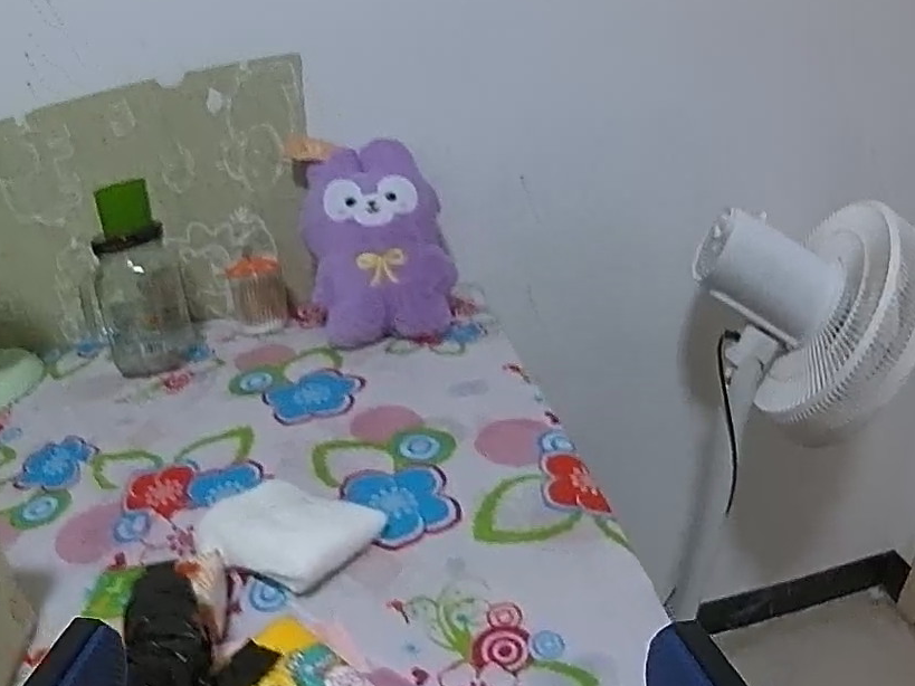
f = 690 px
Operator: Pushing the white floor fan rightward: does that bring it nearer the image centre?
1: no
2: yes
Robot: 1
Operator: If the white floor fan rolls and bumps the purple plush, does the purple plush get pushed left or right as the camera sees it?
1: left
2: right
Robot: 1
